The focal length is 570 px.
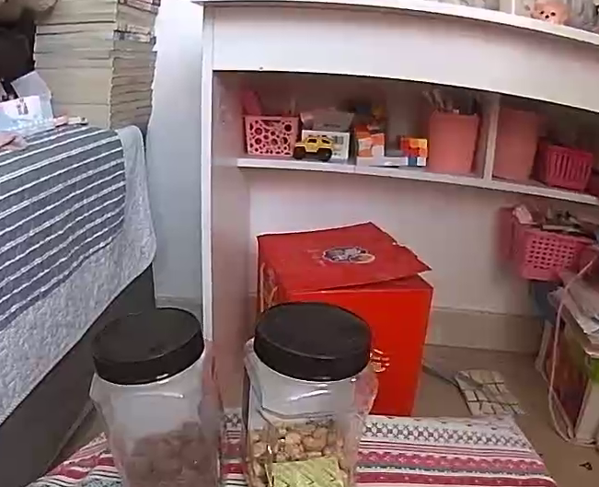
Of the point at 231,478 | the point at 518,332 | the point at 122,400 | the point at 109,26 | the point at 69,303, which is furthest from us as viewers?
the point at 518,332

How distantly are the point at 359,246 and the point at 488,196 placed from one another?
1.217ft

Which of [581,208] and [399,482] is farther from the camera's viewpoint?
[581,208]

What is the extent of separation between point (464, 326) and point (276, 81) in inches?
28.57

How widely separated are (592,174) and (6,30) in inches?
44.43

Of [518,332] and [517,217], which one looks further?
[518,332]

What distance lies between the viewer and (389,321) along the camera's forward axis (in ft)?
3.124

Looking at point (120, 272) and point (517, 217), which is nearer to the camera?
point (120, 272)

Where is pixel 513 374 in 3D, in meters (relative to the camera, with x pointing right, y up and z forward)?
(0.506, -0.289, 1.240)

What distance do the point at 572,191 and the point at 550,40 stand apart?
426mm

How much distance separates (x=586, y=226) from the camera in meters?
1.163

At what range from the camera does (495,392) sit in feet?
3.808

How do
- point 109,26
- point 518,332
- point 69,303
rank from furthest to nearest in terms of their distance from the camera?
point 518,332 → point 109,26 → point 69,303

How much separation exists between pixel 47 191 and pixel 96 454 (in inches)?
15.81

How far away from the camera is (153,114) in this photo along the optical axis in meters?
1.215

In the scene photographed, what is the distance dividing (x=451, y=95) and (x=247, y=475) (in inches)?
34.07

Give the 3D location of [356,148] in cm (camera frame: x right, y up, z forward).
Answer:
(11.1, 18.8, 110.2)

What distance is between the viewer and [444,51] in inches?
30.62

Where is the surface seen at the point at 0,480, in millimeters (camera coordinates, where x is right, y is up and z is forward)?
(-407, -301, 638)

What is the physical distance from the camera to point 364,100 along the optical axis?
3.812 ft

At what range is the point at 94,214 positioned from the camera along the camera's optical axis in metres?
0.914

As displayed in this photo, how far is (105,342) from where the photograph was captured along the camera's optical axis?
43.3 centimetres

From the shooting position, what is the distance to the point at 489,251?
4.258ft
